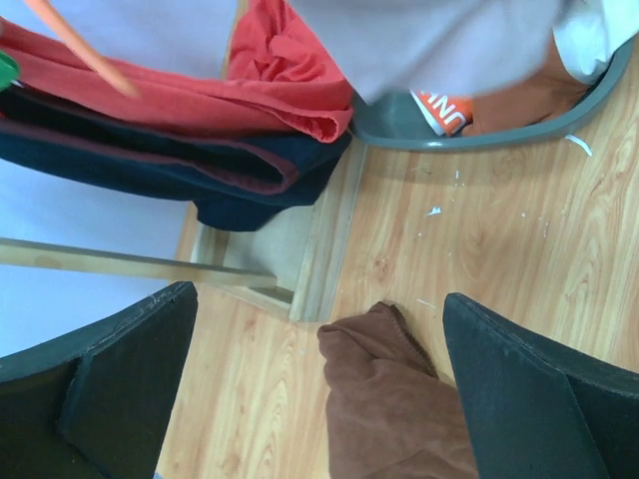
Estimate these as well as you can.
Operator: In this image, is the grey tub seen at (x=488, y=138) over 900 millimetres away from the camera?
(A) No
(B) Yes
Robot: (A)
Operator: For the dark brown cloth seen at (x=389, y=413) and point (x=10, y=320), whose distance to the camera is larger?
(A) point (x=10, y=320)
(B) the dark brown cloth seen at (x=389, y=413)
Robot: (A)
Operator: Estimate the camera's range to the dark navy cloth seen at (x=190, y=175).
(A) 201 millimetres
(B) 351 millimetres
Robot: (B)
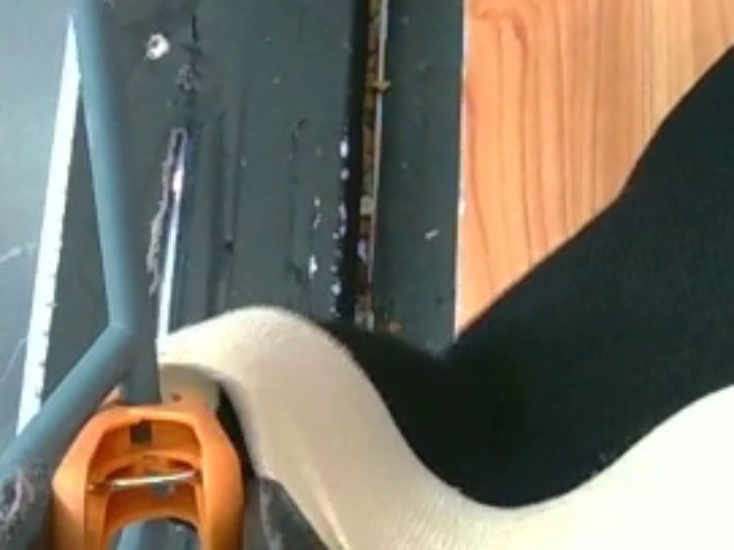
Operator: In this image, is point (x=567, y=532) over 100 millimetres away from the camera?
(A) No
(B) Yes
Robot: (B)
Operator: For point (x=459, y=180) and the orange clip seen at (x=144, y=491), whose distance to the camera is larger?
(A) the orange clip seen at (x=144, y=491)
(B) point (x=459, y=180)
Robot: (B)
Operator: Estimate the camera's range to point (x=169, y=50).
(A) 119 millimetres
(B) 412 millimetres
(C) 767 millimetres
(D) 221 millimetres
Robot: (B)
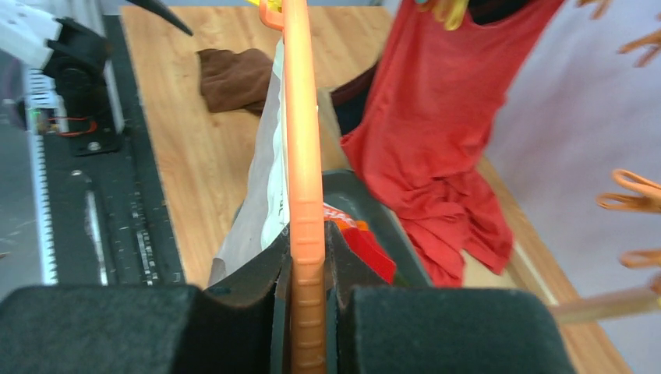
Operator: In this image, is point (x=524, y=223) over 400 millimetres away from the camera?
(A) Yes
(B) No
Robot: (A)
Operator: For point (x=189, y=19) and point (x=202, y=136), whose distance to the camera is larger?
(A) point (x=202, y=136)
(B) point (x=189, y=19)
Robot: (B)
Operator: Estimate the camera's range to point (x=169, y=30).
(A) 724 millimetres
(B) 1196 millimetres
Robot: (A)
